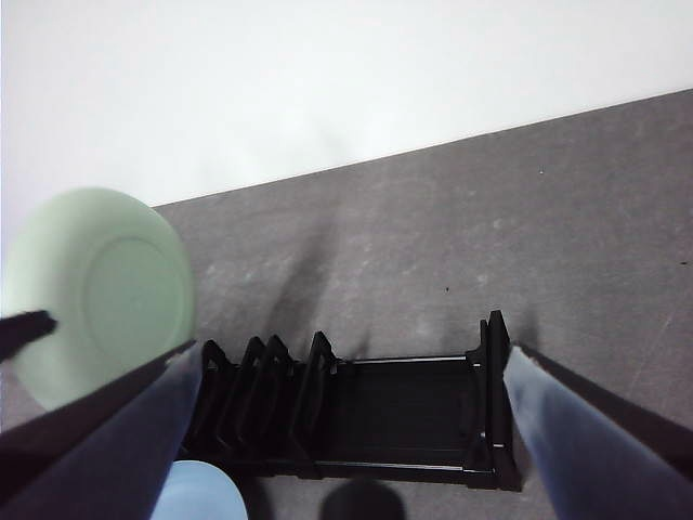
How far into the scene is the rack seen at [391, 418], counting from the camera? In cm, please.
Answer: roughly 45.8 centimetres
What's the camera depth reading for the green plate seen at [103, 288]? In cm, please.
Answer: roughly 39.0 centimetres
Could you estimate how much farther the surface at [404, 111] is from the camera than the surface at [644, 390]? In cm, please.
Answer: roughly 32.7 centimetres
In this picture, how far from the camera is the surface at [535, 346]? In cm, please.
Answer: roughly 46.1 centimetres
